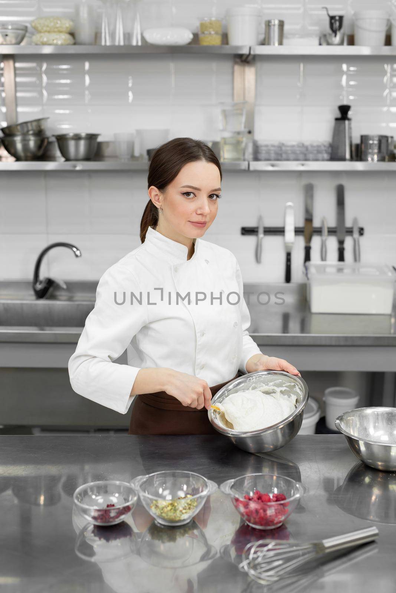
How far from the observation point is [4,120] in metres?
3.05

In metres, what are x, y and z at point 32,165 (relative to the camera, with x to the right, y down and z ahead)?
(-0.80, -0.63, 2.77)

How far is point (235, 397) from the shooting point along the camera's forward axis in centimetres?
149

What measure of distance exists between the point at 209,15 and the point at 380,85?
943 millimetres

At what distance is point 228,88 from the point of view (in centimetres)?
297

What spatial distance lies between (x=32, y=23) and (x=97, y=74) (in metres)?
0.38

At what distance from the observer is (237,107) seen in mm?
2812

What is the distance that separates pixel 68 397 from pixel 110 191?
1113 mm

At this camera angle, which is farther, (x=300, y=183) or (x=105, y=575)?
(x=300, y=183)

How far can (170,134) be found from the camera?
9.91ft

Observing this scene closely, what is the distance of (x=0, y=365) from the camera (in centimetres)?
253

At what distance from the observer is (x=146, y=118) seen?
302 centimetres

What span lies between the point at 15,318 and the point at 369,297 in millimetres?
1760

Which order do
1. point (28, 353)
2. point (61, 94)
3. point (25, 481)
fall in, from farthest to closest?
point (61, 94) → point (28, 353) → point (25, 481)

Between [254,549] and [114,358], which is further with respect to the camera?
[114,358]

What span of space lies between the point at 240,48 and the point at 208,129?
1.54ft

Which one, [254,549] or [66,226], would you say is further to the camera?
[66,226]

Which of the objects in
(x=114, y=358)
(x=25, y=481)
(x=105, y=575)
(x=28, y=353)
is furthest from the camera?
(x=28, y=353)

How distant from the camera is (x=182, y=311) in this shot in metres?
1.60

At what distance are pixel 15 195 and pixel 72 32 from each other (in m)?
0.89

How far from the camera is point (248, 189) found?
3078 mm

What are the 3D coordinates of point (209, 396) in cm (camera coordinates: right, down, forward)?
(3, 24, 138)

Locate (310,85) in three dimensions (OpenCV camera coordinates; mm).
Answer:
(580, -1088, 2971)
